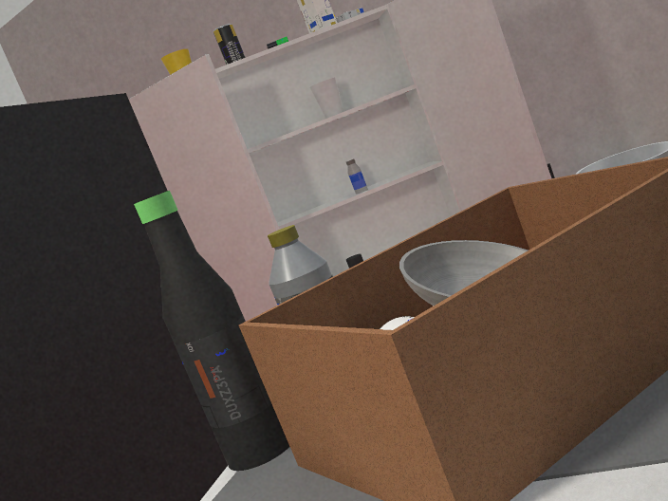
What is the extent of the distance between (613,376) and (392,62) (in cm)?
221.5

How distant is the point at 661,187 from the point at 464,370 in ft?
0.686

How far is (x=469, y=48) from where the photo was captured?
2.127 metres

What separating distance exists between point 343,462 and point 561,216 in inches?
11.93

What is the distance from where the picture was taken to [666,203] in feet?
1.645

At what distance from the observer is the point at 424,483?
41.6cm

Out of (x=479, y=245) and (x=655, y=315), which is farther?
(x=479, y=245)

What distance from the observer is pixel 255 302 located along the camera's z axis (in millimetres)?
2240

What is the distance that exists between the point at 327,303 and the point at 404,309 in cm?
7.5

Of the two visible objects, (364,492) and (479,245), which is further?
(479,245)

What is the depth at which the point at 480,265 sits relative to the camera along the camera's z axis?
56.0cm

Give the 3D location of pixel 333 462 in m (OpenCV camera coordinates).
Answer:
(0.000, 0.147, 0.512)

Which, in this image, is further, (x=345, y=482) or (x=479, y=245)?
(x=479, y=245)

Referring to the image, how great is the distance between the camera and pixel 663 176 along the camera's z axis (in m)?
0.502

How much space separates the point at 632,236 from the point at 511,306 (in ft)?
0.382

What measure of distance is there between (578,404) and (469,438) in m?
0.087

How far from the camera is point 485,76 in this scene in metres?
2.115

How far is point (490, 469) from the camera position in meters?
0.409

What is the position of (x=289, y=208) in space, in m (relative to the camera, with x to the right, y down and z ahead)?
(-0.153, -0.146, 2.572)

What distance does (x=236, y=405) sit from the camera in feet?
1.945

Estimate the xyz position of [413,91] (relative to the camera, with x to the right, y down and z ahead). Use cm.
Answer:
(26.2, -52.7, 246.3)
